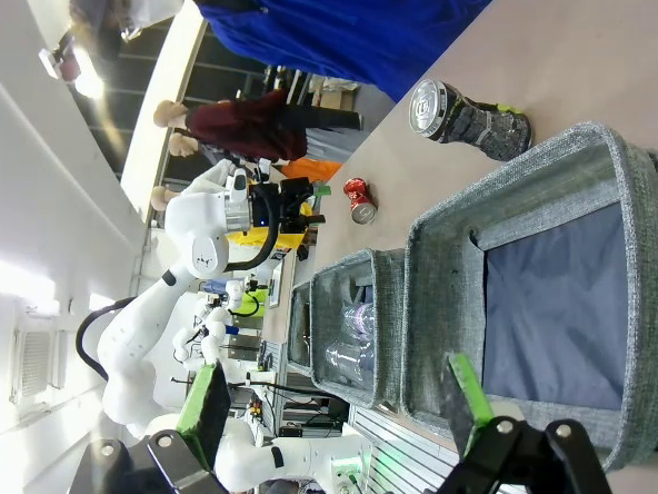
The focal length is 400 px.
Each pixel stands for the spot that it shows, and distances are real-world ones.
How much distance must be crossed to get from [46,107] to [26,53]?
48.4 cm

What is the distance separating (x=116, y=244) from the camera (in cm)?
419.8

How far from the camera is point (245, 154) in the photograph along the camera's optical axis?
224.3 cm

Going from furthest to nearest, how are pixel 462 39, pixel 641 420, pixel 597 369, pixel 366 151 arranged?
pixel 366 151 > pixel 462 39 > pixel 597 369 > pixel 641 420

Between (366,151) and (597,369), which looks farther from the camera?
(366,151)

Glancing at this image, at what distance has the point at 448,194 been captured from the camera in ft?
1.812

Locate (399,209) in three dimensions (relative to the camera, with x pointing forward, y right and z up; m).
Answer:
(0.714, 0.126, 0.067)

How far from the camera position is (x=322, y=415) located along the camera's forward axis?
8.231 ft

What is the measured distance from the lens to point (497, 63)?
455 millimetres

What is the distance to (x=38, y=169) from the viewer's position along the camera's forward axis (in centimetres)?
226.2

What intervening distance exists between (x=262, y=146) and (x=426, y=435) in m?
1.956

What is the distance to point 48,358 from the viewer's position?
2.526m

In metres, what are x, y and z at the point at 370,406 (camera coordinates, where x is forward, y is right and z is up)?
(0.507, 0.056, -0.211)

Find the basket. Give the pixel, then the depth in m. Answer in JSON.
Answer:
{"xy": [545, 196], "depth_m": 0.331}

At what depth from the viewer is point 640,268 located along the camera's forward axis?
6.96 inches

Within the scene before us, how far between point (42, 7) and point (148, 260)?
4.005 m

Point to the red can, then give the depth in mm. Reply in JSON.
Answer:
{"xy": [359, 200], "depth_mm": 843}

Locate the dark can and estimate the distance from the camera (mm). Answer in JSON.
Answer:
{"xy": [467, 116], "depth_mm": 359}

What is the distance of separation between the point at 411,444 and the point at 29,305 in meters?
2.710

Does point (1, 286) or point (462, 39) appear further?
point (1, 286)
